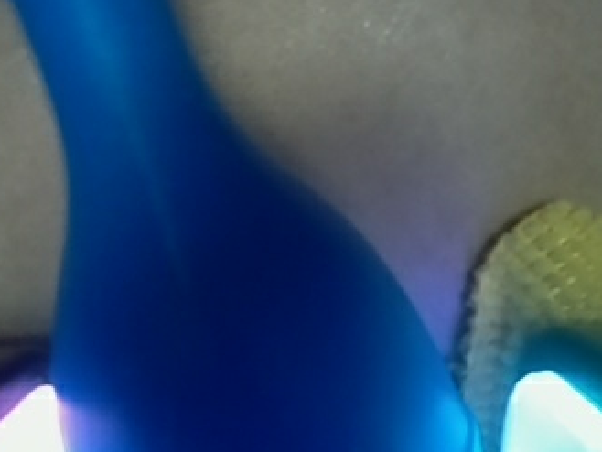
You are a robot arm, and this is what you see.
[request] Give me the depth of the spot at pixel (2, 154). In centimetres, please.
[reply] 7.0 centimetres
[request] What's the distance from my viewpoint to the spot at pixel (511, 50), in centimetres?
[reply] 7.5 centimetres
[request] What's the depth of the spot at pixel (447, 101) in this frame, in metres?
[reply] 0.075 metres
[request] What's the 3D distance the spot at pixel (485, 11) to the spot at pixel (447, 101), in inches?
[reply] 0.5 inches
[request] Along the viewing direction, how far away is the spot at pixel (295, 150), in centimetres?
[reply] 7.4 centimetres
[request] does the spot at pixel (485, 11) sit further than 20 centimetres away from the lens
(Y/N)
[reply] N
